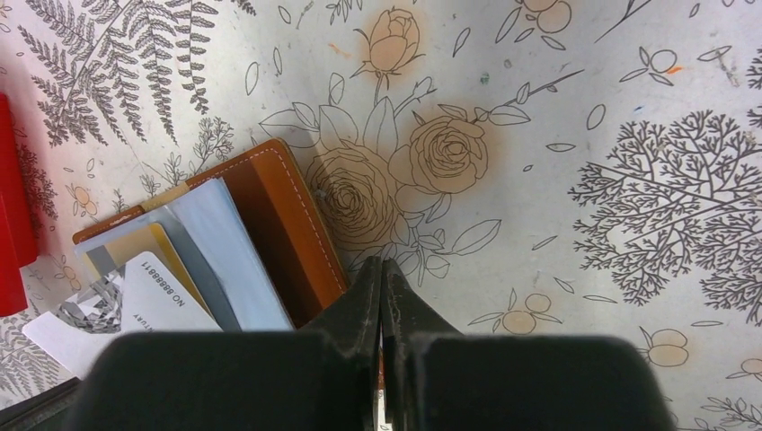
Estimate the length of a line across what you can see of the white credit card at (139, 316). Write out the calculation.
Physical size ~ 5.2 cm
Opposite edges: (62, 364), (184, 289)
Apparent size = sqrt((184 - 62)**2 + (364 - 289)**2) = 143 px
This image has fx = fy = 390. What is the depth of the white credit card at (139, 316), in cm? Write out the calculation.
Distance from the camera = focal length * physical size / apparent size = 390 * 5.2 / 143 = 14.2 cm
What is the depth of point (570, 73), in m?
0.109
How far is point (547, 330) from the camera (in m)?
0.139
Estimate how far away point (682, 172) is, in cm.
10.8
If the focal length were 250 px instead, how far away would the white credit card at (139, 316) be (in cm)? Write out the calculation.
Distance from the camera = focal length * physical size / apparent size = 250 * 5.2 / 143 = 9.1 cm
